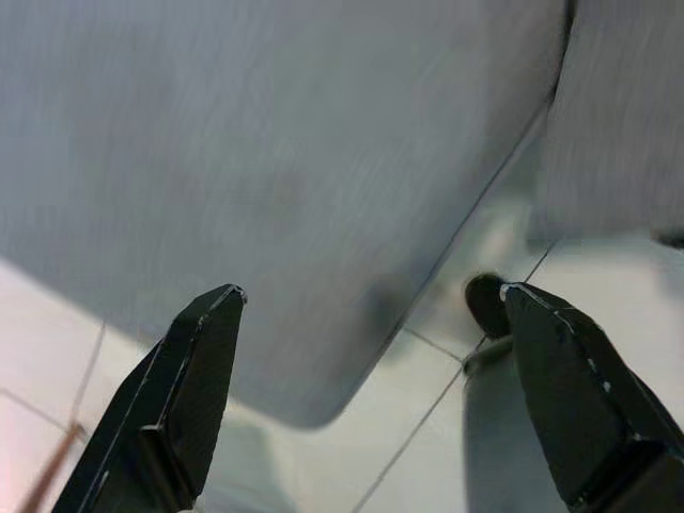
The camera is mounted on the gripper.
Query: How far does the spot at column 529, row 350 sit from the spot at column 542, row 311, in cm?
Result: 1.3 cm.
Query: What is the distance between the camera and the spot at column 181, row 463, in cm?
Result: 7.4 cm.
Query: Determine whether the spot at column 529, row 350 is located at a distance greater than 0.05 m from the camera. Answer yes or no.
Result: Yes.
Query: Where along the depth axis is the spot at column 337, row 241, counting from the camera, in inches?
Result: 9.9 in.
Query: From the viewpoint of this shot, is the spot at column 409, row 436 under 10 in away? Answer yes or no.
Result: No.
